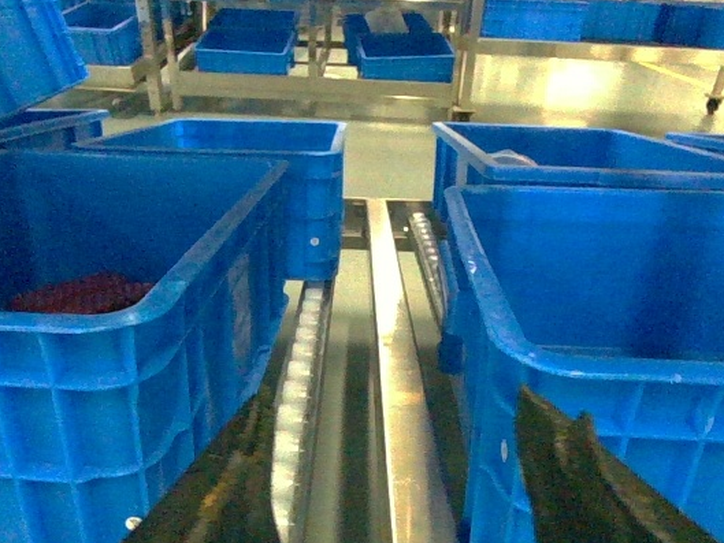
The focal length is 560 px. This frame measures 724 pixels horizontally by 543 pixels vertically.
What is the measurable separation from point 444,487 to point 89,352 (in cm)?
23.5

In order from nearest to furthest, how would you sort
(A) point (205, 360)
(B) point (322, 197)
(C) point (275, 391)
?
(A) point (205, 360)
(C) point (275, 391)
(B) point (322, 197)

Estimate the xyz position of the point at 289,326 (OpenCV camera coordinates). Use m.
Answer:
(-0.085, 0.065, 0.647)

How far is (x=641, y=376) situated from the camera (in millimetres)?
197

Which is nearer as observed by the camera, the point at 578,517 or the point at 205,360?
the point at 578,517

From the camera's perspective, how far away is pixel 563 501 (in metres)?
0.08

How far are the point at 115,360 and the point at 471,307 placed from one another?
7.31 inches

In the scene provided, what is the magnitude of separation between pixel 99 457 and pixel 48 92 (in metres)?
0.81

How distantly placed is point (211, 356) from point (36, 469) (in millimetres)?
115

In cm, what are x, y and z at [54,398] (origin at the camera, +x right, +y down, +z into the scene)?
(-12.4, 5.1, 21.6)

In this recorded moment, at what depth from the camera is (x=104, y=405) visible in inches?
8.88

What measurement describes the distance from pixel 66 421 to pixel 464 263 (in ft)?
0.72

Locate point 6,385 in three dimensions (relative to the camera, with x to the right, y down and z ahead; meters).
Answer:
(-0.142, 0.045, 0.214)

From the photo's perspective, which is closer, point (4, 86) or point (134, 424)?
point (134, 424)

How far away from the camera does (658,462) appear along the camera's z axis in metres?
0.22

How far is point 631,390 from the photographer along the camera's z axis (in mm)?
204

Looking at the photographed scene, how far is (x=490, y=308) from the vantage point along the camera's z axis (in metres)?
0.25

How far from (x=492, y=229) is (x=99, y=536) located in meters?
0.40

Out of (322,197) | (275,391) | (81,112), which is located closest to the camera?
(275,391)

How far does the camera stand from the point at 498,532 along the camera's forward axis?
260 mm

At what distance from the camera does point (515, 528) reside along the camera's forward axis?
0.25 meters

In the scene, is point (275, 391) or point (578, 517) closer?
point (578, 517)

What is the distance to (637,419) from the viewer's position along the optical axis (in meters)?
0.21
